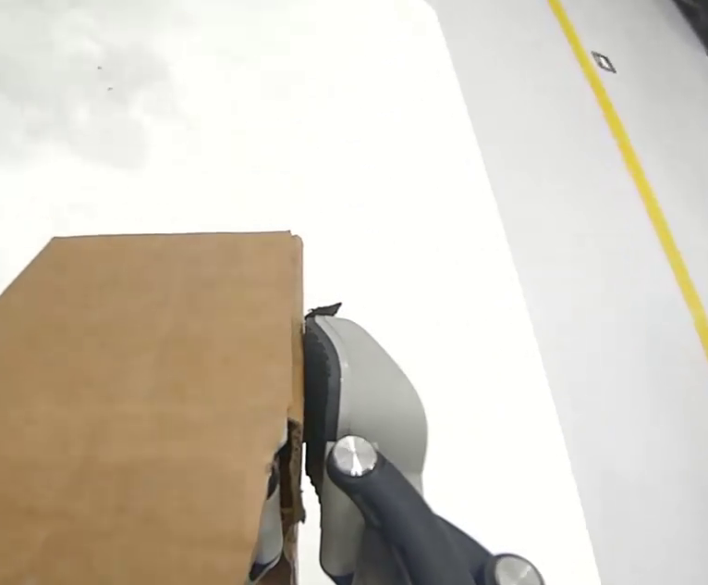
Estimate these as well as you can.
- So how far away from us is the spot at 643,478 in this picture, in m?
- 1.23 metres
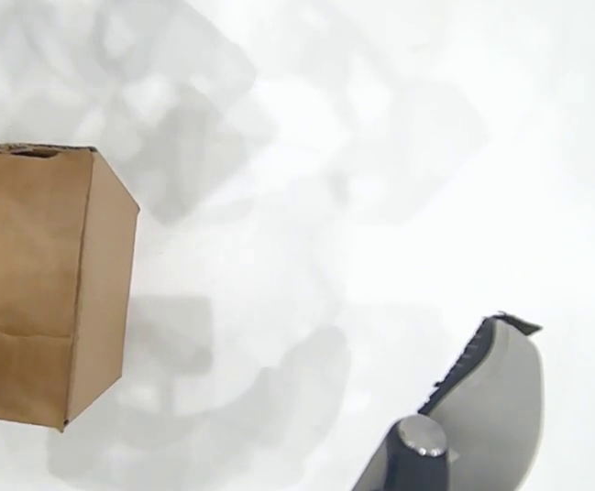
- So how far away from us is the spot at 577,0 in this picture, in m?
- 0.24 metres
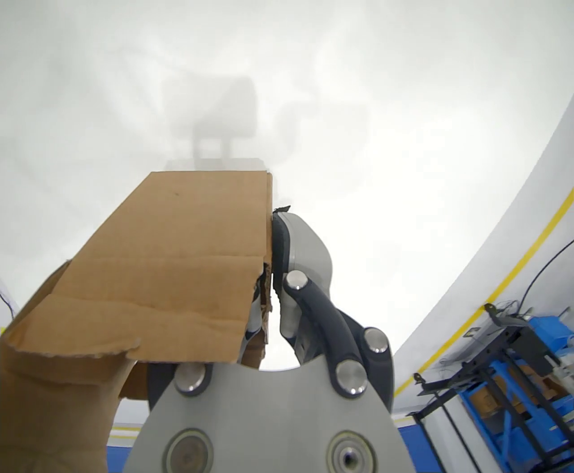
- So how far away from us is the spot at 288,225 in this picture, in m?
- 0.09 metres
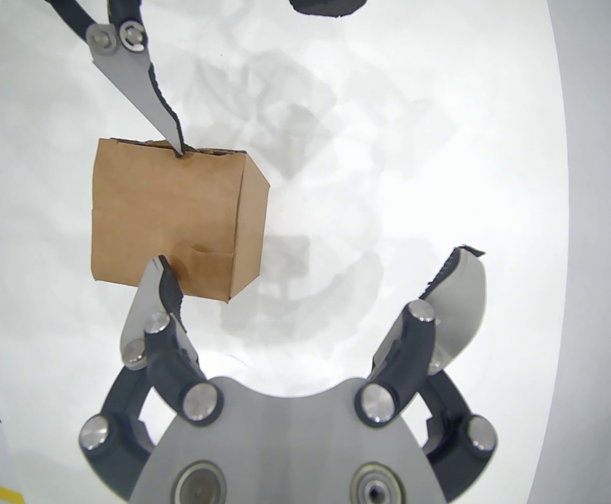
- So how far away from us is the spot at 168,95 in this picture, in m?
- 0.20 metres
